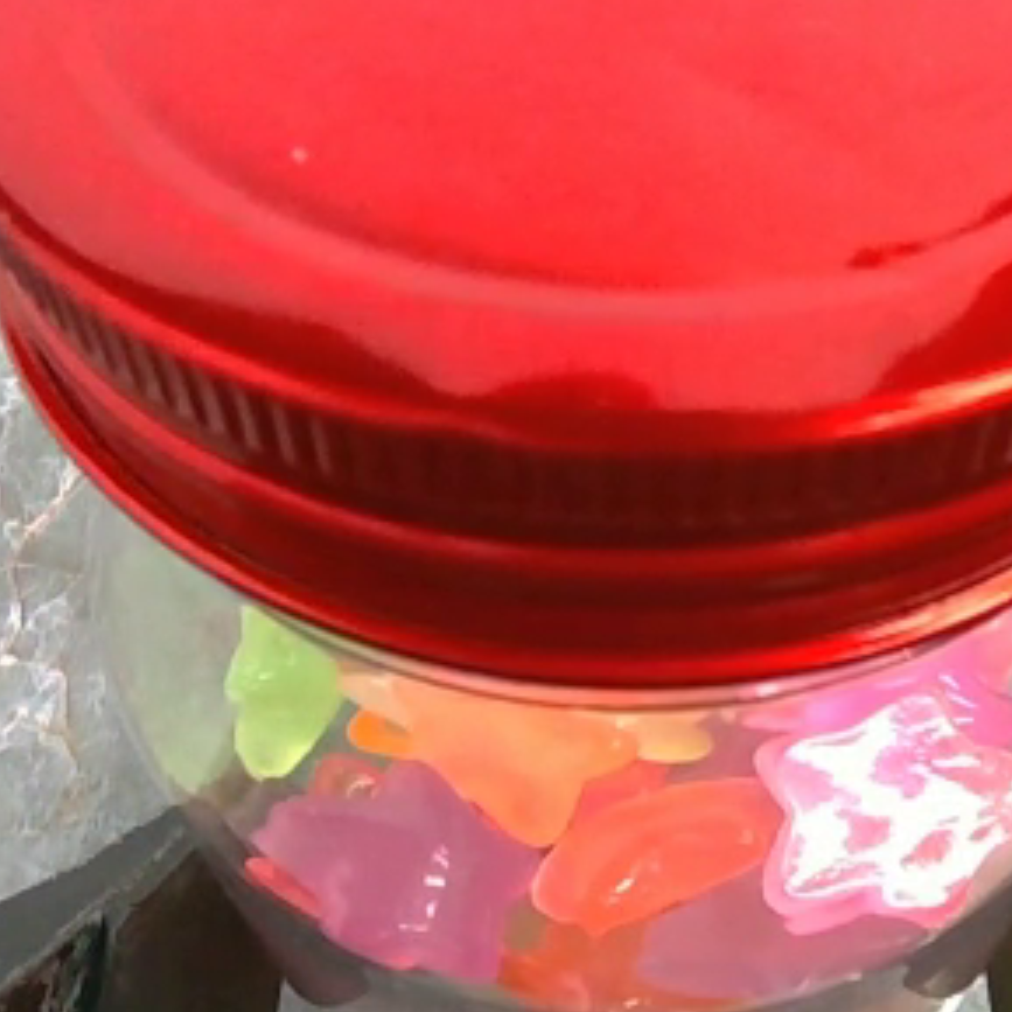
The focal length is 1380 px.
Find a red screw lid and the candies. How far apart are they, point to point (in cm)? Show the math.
Red screw lid: at (625, 152), depth ~ 5.3 cm
Candies: at (569, 849), depth ~ 6.9 cm
Offset across the image ~ 3.0 cm
Depth offset = 6.9 - 5.3 = 1.6 cm
Straight-line distance = sqrt(offset across the image**2 + depth offset**2) = sqrt(3.0**2 + 1.6**2) = 3.4 cm
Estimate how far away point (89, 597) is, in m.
0.202
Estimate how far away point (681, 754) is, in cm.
6.5
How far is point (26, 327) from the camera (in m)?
0.057
